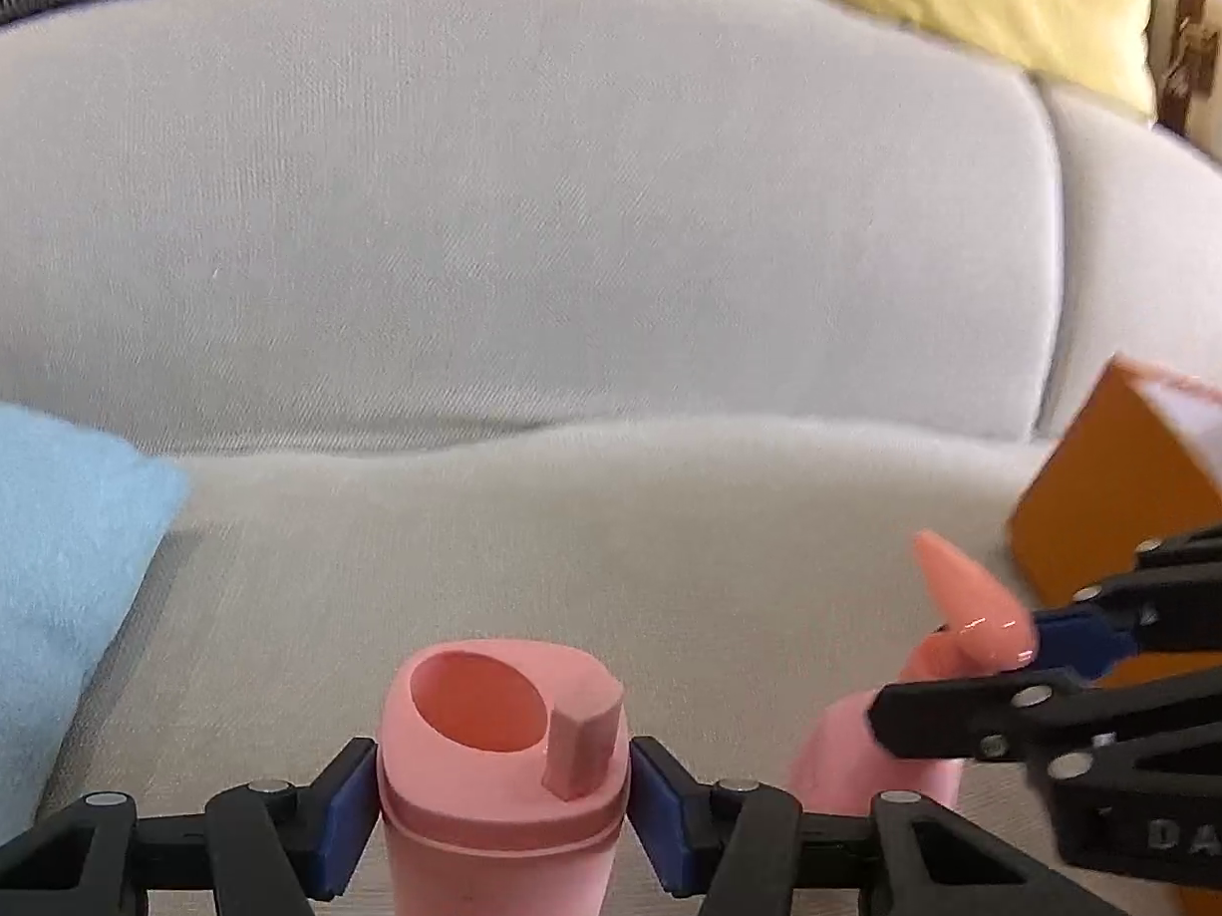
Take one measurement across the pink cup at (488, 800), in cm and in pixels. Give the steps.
Actual size ≈ 4.2 cm
Endpoints: (381, 800), (626, 800)
Size in pixels = 626 - 381 = 245 px
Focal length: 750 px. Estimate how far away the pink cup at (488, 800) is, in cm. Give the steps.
Depth = focal length · actual size / size in pixels = 750 · 4.2 / 245 = 12.9 cm
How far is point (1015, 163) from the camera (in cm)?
42.6
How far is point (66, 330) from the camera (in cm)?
40.3
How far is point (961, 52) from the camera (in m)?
0.396
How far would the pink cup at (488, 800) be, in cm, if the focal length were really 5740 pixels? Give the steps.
Depth = focal length · actual size / size in pixels = 5740 · 4.2 / 245 = 98.4 cm
